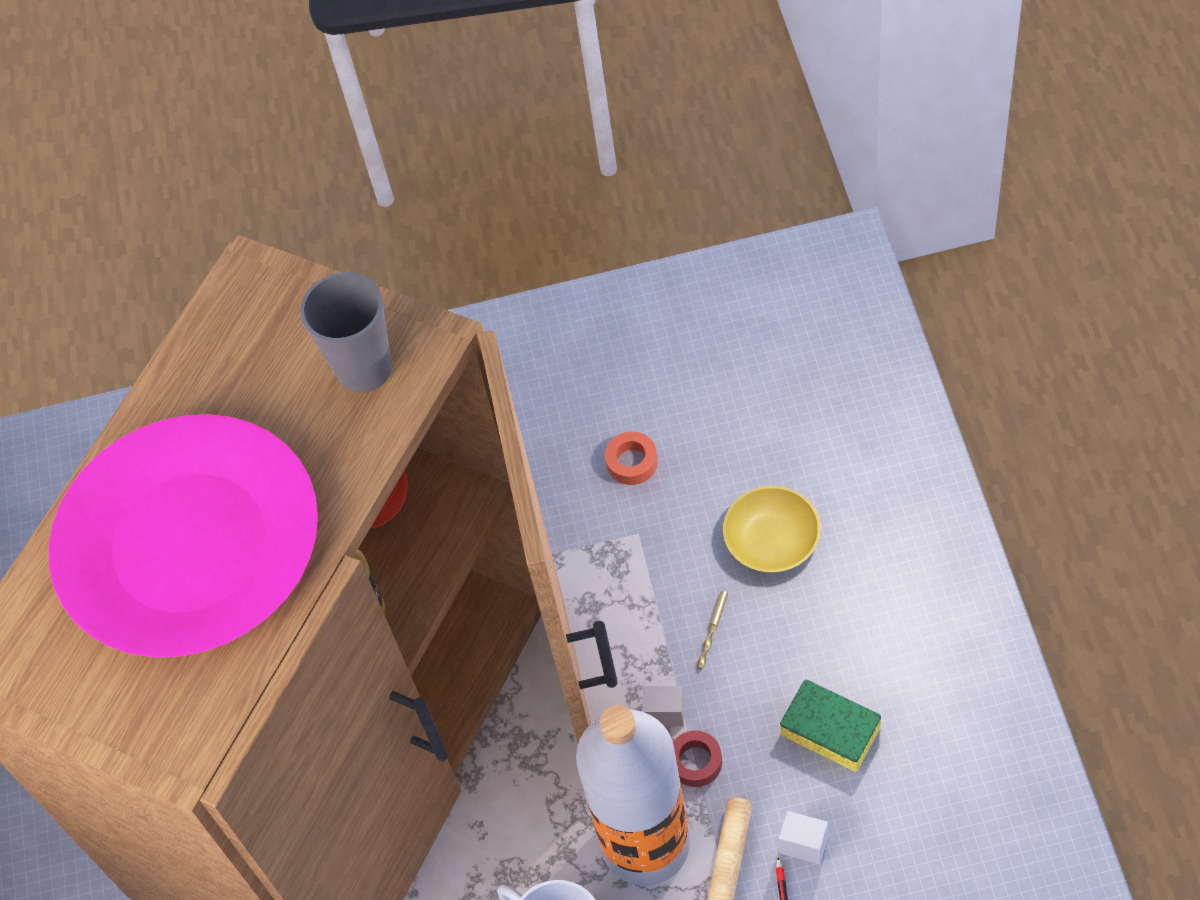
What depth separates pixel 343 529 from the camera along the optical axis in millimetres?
1650

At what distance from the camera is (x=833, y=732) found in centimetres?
204.2

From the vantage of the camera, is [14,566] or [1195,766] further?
[1195,766]

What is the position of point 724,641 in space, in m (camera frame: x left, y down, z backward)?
(-0.129, 0.198, -2.136)

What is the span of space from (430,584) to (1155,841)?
134.7 centimetres

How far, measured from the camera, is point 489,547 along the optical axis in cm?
210.7

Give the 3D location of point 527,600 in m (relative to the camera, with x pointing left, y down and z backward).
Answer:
(0.076, 0.158, -2.162)

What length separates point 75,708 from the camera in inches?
62.74

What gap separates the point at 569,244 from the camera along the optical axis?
3398 millimetres

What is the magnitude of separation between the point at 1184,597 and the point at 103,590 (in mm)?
1831

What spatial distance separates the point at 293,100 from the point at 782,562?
1.773 m

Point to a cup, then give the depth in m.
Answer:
(346, 316), 1.698 m

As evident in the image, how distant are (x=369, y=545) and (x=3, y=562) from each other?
0.559m

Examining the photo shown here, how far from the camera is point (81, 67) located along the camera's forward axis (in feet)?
12.130

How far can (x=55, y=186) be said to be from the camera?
356.6 cm

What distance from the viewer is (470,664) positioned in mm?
2131

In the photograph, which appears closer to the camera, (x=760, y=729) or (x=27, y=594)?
(x=27, y=594)

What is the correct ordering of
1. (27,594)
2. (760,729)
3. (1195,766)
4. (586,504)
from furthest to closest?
(1195,766) > (586,504) > (760,729) > (27,594)
